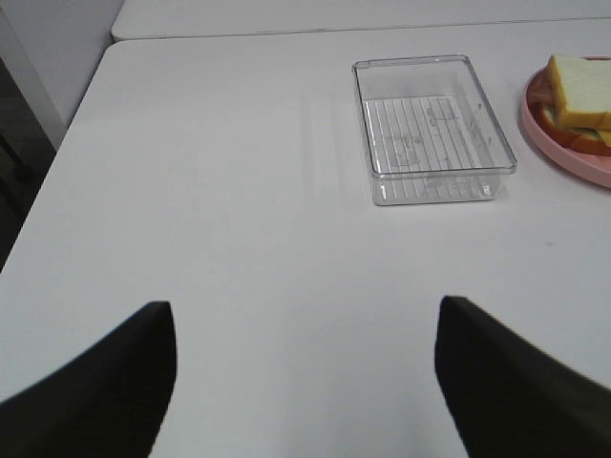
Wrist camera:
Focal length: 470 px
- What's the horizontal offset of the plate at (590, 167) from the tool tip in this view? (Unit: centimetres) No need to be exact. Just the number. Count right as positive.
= 28
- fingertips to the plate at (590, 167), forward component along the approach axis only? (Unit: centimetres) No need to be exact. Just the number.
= 34
